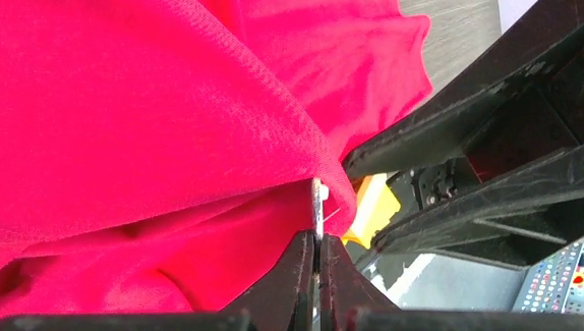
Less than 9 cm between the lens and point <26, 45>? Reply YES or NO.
NO.
